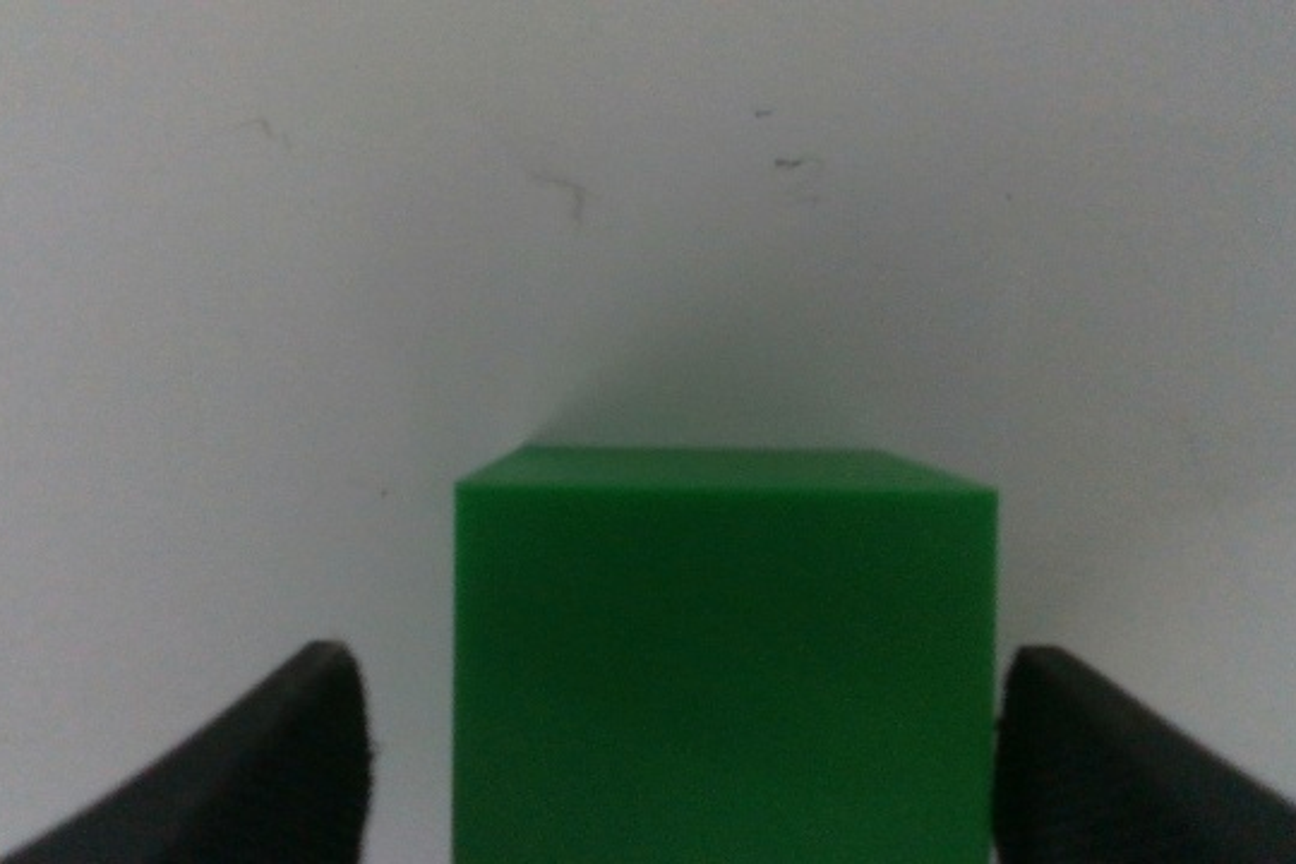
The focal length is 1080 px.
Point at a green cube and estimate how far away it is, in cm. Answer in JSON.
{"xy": [723, 675], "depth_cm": 10.6}
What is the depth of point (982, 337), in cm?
16.2
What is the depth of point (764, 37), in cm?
15.7
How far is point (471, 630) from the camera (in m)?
0.11
